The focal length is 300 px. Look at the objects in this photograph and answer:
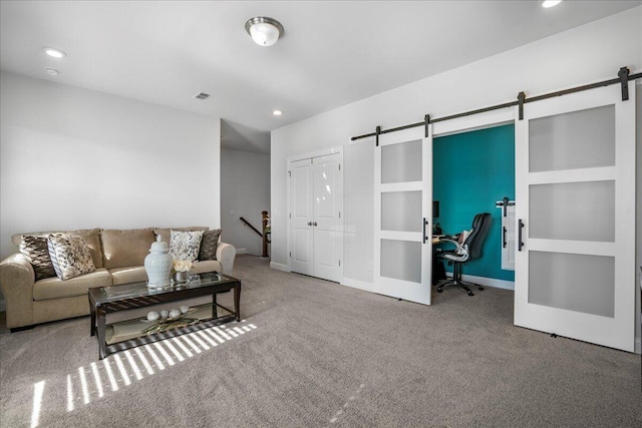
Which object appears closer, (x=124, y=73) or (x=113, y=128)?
(x=124, y=73)

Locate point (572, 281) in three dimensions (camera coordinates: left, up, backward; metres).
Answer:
(-2.29, -0.61, -2.73)

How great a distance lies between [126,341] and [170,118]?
3533 millimetres

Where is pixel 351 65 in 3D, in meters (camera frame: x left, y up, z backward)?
(-0.35, 1.69, -3.41)

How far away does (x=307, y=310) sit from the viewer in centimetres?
351

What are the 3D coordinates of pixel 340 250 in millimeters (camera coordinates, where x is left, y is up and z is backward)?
(-312, -576, -4785)

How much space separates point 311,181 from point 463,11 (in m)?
3.28

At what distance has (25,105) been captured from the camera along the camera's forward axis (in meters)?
3.69

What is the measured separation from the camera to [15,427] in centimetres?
158

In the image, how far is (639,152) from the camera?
2.42 metres

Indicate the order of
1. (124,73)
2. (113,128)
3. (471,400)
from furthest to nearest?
(113,128), (124,73), (471,400)

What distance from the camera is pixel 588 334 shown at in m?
2.62

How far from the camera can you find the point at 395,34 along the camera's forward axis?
280 centimetres

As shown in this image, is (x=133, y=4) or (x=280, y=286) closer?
(x=133, y=4)

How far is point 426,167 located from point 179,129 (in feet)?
12.8

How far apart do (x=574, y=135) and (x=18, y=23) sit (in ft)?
16.6

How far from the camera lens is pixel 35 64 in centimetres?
341

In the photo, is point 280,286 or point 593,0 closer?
point 593,0

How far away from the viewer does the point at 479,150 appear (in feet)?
16.2

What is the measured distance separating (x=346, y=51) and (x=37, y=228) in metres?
4.27

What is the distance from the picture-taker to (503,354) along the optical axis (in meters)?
2.41

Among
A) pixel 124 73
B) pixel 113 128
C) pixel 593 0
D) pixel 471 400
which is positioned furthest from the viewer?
pixel 113 128

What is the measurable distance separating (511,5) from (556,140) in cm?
126
